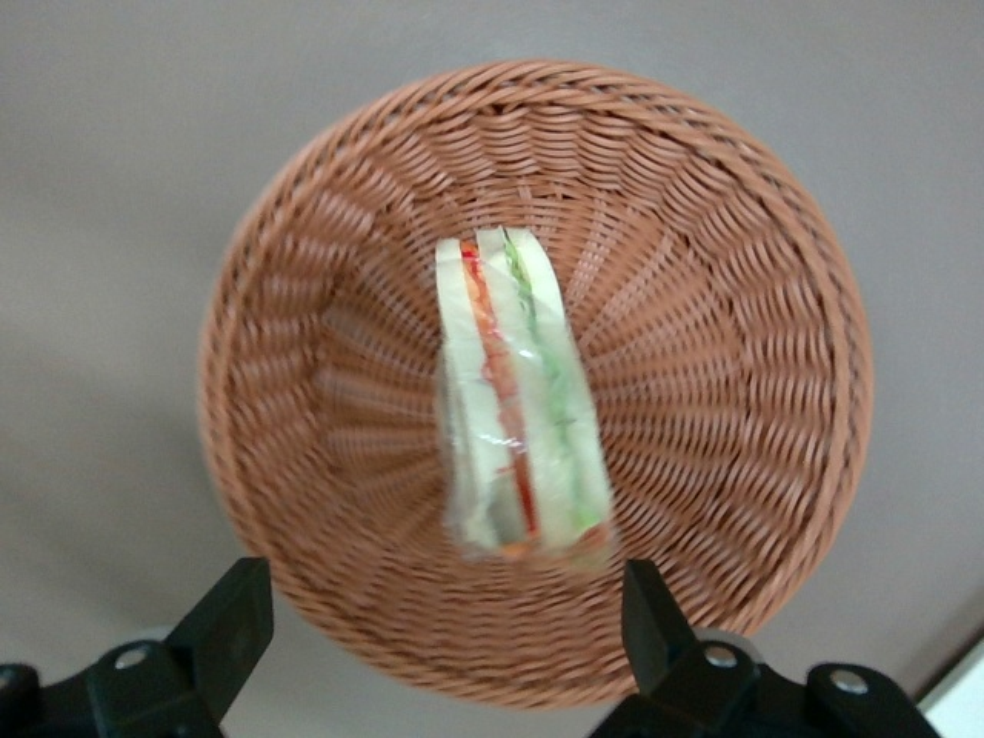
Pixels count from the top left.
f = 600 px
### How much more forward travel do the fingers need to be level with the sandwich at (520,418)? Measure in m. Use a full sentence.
The remaining forward travel before the fingers are even with the sandwich at (520,418) is 0.049 meters.

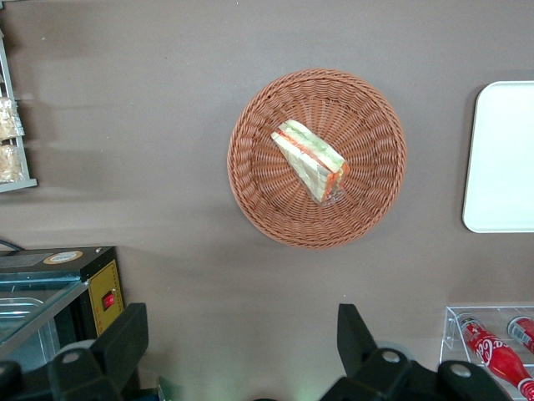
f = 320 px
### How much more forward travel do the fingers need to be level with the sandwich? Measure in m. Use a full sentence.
The remaining forward travel before the fingers are even with the sandwich is 0.330 meters.

